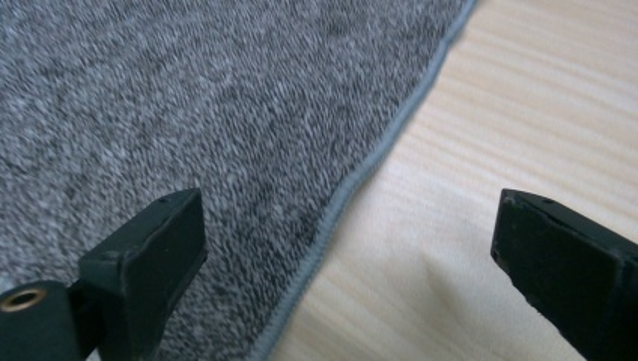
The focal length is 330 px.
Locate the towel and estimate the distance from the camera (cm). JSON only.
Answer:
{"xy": [188, 97], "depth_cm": 14.8}

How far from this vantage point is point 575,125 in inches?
5.57

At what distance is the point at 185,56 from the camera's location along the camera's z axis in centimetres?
16.0

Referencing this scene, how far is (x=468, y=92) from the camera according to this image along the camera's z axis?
150mm

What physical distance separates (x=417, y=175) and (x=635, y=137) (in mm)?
97

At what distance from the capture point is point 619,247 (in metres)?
0.060

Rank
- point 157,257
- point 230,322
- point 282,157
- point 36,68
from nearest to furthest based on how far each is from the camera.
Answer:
point 157,257, point 230,322, point 282,157, point 36,68

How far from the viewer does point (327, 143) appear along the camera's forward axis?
0.137m

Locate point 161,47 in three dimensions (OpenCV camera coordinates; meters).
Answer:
(-0.078, -0.067, 0.163)

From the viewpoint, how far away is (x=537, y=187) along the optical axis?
0.128 metres

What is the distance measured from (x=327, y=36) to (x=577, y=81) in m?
0.121

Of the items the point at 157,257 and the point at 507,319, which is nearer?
the point at 157,257

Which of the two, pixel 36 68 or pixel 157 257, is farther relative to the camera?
pixel 36 68

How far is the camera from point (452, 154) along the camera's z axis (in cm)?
13.5

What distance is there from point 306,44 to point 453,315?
0.445 ft

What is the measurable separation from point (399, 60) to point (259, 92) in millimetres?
69

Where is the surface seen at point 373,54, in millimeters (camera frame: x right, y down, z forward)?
(27, -62, 160)

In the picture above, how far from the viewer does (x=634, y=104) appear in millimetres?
146
